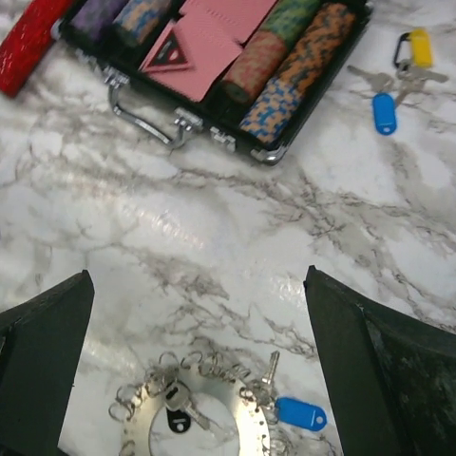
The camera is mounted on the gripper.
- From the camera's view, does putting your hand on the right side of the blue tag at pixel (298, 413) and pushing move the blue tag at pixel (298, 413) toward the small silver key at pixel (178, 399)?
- yes
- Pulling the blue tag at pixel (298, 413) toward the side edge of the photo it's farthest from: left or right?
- left
